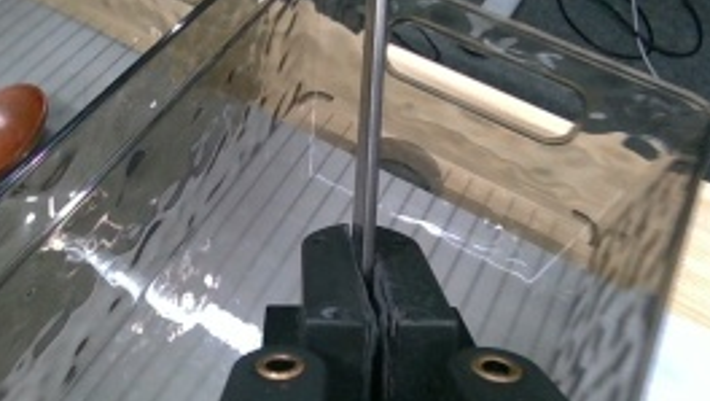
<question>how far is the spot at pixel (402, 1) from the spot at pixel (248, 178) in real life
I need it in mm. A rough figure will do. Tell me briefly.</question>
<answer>About 96 mm.</answer>
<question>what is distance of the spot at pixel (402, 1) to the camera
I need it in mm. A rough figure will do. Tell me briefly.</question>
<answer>228 mm from the camera.</answer>
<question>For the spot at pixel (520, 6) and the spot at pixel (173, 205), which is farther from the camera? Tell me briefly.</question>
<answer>The spot at pixel (520, 6) is further.</answer>
